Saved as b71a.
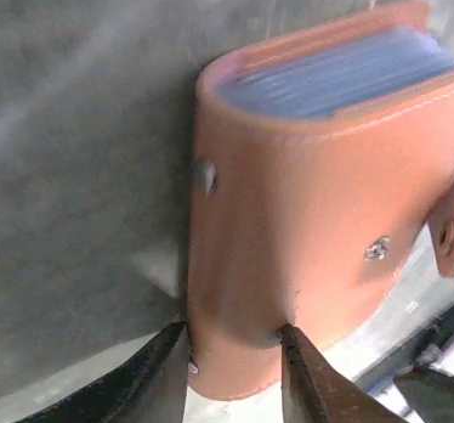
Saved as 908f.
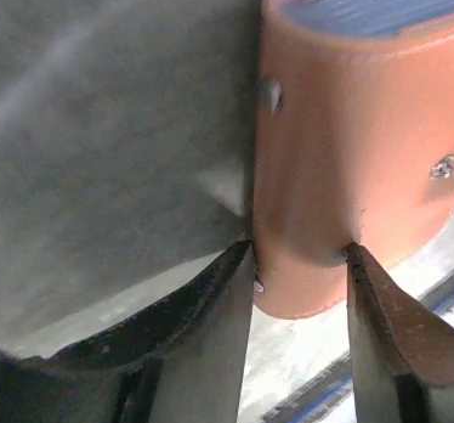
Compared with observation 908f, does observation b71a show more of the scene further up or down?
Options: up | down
up
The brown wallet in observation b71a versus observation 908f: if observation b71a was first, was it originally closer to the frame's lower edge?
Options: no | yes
yes
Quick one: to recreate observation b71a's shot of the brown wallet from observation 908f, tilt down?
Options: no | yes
no
